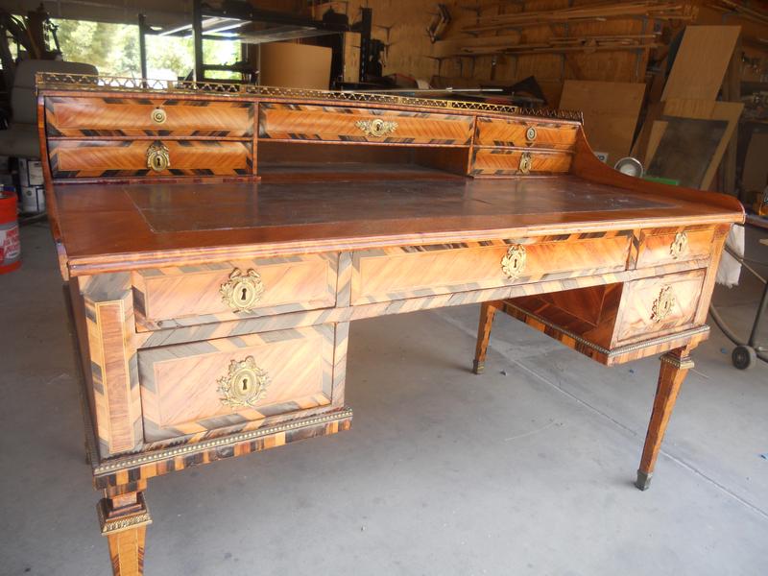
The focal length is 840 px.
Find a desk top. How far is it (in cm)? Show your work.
Pixel: (338, 214)
Opposite edges: (60, 224), (736, 214)
Size in the image = √((736 − 60)² + (224 − 214)²) = 676 px
Physical size ≈ 140.4 cm
Distance from the camera = focal length × physical size / size in the image = 840 × 140.4 / 676 = 174.5 cm
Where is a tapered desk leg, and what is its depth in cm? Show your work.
Pixel: (662, 409)
Opposite edges: (640, 489), (680, 348)
Size in the image = √((680 − 640)² + (489 − 348)²) = 147 px
Physical size ≈ 40.3 cm
Distance from the camera = focal length × physical size / size in the image = 840 × 40.3 / 147 = 230.3 cm
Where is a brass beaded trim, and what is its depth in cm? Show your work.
Pixel: (270, 91)
Opposite edges: (36, 76), (581, 114)
Size in the image = √((581 − 36)² + (114 − 76)²) = 546 px
Physical size ≈ 127.7 cm
Distance from the camera = focal length × physical size / size in the image = 840 × 127.7 / 546 = 196.5 cm
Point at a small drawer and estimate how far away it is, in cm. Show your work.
Pixel: (480, 266)
Opposite edges: (353, 277), (628, 251)
Size in the image = √((628 − 353)² + (277 − 251)²) = 276 px
Physical size ≈ 58.5 cm
Distance from the camera = focal length × physical size / size in the image = 840 × 58.5 / 276 = 178.0 cm
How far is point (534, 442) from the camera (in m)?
2.621
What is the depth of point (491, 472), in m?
2.446
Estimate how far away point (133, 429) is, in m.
1.552
